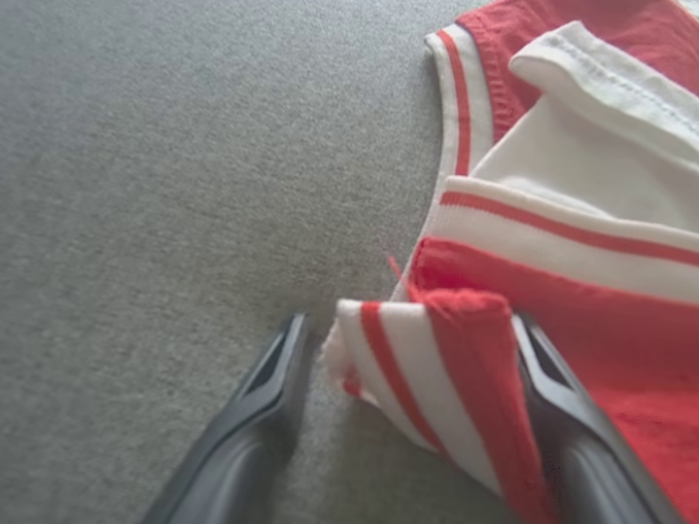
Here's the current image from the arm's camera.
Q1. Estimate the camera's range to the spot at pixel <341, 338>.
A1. 8.7 centimetres.

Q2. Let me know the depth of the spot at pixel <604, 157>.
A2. 11.1 centimetres.

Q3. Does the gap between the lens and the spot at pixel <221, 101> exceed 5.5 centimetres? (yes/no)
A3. Yes.

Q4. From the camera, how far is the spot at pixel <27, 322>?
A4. 9.6 centimetres.

